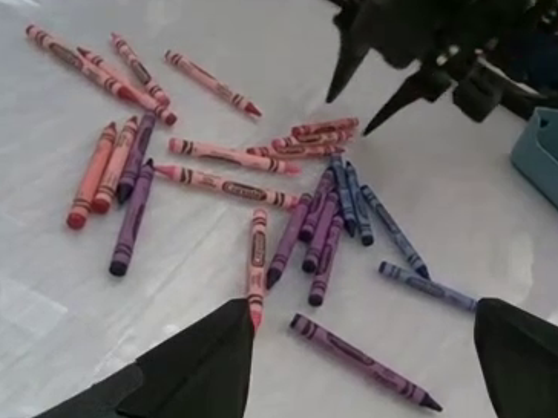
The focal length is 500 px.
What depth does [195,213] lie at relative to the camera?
0.892 feet

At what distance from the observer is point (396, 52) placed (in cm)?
34.4

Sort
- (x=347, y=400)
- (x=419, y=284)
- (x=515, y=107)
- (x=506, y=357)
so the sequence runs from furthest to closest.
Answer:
(x=515, y=107)
(x=419, y=284)
(x=347, y=400)
(x=506, y=357)

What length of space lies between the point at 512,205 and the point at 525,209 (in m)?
0.017

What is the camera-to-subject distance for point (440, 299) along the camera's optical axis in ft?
0.995

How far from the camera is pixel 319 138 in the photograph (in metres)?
0.373

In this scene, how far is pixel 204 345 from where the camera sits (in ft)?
0.270

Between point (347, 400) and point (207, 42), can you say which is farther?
point (207, 42)

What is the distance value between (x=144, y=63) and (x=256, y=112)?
3.32 inches

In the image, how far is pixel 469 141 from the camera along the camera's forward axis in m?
0.520

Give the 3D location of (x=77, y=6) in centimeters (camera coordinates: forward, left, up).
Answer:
(38.1, 14.6, 14.7)

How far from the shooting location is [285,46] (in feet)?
1.610

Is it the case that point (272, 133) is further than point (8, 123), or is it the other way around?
point (272, 133)

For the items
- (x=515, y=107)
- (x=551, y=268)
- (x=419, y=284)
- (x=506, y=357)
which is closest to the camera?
(x=506, y=357)

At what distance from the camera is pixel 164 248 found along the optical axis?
245mm

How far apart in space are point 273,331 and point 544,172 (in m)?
0.384

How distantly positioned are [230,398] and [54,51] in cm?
30.1

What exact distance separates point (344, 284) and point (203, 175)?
0.332 ft

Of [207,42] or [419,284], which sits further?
[207,42]

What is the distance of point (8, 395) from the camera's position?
0.554 feet

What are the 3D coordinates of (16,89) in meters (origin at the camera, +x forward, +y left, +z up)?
(0.287, 0.144, 0.065)

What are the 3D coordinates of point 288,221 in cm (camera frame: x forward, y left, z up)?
(29.9, -0.7, -0.8)

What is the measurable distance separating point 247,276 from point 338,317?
52 mm
